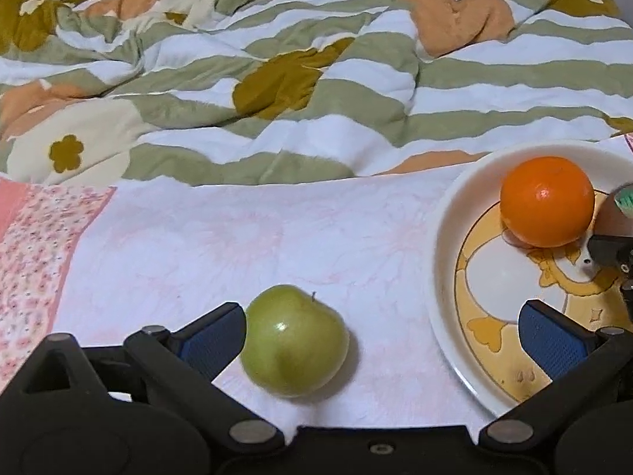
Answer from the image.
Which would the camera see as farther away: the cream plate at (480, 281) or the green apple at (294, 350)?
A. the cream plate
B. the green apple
A
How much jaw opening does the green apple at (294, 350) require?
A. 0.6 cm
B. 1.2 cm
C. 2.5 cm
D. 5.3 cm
D
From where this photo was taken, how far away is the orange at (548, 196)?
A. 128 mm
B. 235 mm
B
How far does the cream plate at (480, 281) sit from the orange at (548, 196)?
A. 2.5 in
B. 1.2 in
A
